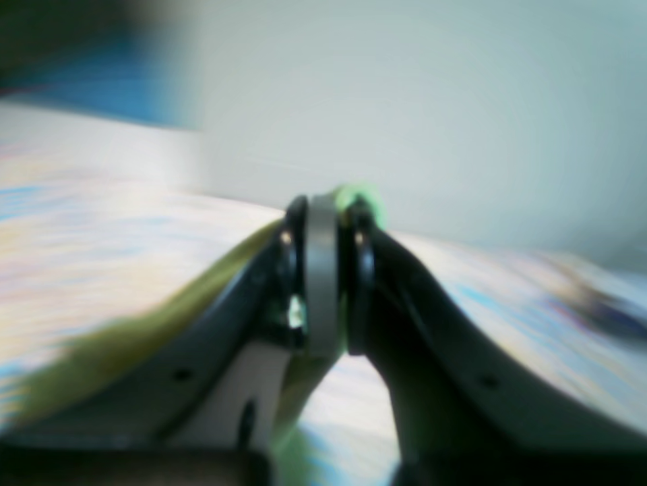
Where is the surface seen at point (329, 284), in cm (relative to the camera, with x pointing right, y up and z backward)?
(0.2, -1.1, -9.5)

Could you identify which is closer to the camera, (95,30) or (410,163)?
(410,163)

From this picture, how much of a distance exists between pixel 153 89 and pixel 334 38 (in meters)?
0.648

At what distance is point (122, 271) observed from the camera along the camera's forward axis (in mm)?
524

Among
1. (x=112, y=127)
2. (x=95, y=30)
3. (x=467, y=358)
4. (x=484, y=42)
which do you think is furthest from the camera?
(x=95, y=30)

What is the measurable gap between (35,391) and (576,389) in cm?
62.3

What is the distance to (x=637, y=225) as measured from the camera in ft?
1.575

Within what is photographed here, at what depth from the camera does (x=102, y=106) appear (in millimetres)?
815

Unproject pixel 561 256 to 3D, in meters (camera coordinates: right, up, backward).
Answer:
(0.371, -0.020, -0.561)

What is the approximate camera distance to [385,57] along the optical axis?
406 mm

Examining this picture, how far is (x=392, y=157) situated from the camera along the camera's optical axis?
484 millimetres

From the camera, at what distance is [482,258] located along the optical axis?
1.879ft

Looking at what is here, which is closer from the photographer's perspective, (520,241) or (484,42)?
(484,42)

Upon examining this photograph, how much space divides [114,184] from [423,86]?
53.1cm

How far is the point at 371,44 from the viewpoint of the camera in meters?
0.401

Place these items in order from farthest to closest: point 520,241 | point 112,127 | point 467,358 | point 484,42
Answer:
point 112,127
point 520,241
point 484,42
point 467,358

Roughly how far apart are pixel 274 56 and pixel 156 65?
0.701 m

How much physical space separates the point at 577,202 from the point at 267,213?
447 mm

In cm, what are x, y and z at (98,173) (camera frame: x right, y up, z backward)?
(-39.6, 12.3, -66.2)

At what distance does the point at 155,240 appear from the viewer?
0.564 m

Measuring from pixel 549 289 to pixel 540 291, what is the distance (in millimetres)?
16

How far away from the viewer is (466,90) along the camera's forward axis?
0.411 m

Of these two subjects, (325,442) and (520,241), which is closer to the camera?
(325,442)
